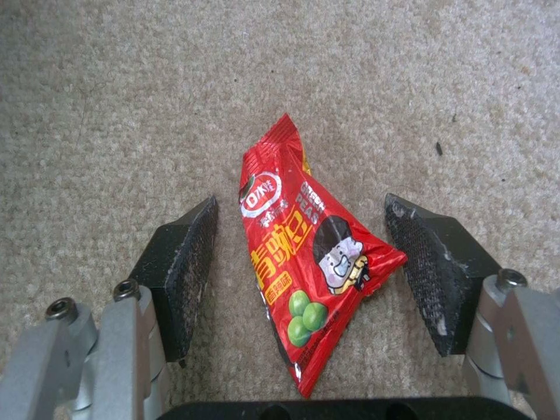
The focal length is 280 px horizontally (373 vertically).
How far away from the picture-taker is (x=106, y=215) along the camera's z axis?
5.56 inches

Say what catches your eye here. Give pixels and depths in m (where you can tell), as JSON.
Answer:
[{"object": "carpet", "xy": [146, 87]}, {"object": "red packet", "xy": [304, 245], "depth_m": 0.123}]

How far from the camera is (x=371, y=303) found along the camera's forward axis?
13.7 cm

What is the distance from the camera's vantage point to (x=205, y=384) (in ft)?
0.42

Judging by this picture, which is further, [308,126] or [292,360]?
[308,126]

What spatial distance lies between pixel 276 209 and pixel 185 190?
2.04 inches

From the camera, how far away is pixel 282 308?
11.9 centimetres

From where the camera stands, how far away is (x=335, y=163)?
0.500ft

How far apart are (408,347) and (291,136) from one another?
3.72 inches

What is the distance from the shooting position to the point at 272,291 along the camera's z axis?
0.12 m

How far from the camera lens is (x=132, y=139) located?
15.2 centimetres

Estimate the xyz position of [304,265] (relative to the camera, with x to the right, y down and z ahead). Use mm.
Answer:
(10, 18, 121)

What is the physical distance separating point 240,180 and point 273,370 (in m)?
0.07

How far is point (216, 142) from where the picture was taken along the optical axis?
0.15 m

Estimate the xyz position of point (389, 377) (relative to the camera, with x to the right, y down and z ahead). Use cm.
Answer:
(5.1, 5.9, 13.0)

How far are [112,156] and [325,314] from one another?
126mm
